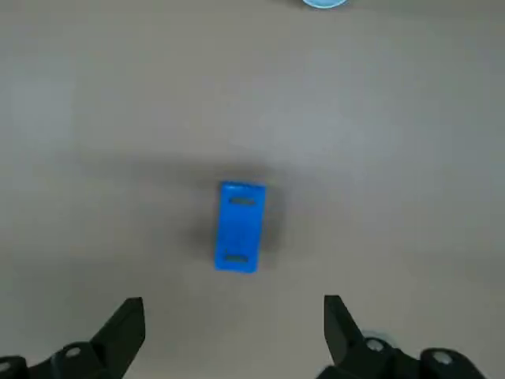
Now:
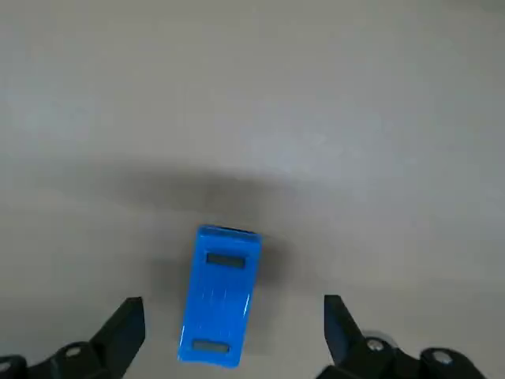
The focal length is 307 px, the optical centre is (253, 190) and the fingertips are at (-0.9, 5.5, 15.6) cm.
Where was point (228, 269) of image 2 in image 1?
[244, 206]
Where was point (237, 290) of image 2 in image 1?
[251, 221]
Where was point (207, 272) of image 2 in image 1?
[230, 209]
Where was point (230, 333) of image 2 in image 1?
[248, 249]
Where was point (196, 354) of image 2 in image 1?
[226, 264]
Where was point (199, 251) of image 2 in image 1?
[224, 197]
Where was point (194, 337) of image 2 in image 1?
[224, 253]
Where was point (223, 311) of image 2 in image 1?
[243, 234]
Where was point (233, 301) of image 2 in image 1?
[249, 228]
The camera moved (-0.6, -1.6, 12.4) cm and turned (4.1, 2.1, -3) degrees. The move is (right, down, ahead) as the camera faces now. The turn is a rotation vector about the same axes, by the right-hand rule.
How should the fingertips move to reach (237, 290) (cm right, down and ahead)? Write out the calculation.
Match in image 1: (251, 221)
Lens distortion: small
With the camera's turn undone = (251, 221) rotated by (-4.1, -2.1, 3) degrees = (237, 243)
Shift in y = 243 - 290 = -47 px
Pixels from centre = 243 - 190 = 53 px
Depth = (focal length × move down - pixels from centre × move ahead) / shift = (307 × (-1.6) - 53 × 12.4) / (-47) = (-491.2 - 657.2) / (-47) = -1148.4 / (-47) = 24.4 cm
Right of the camera = (x - centre x) × depth / focal length = (237 - 253) × 24.4 / 307 = -1.3 cm
Down from the camera = (y - centre y) × depth / focal length = (290 - 190) × 24.4 / 307 = 7.9 cm
From the fingertips = (right, down, depth) - fingertips = (-1.3, 7.9, 24.4) - (-0.9, 5.5, 15.6) = (-0.4, 2.4, 8.8) cm
Is that point where the fingertips would close? no
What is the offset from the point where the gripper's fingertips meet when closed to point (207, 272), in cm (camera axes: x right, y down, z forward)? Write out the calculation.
Match in image 1: (230, 209)
Lens distortion: small
With the camera's turn undone = (230, 209) rotated by (-4.1, -2.1, 3) degrees = (217, 230)
Shift in y = 230 - 272 = -42 px
Pixels from centre = 230 - 190 = 40 px
Depth = (focal length × move down - pixels from centre × move ahead) / shift = (307 × (-1.6) - 40 × 12.4) / (-42) = (-491.2 - 496) / (-42) = -987.2 / (-42) = 23.5 cm
Right of the camera = (x - centre x) × depth / focal length = (207 - 253) × 23.5 / 307 = -3.5 cm
Down from the camera = (y - centre y) × depth / focal length = (272 - 190) × 23.5 / 307 = 6.3 cm
From the fingertips = (right, down, depth) - fingertips = (-3.5, 6.3, 23.5) - (-0.9, 5.5, 15.6) = (-2.6, 0.8, 7.9) cm
Is that point where the fingertips would close? no
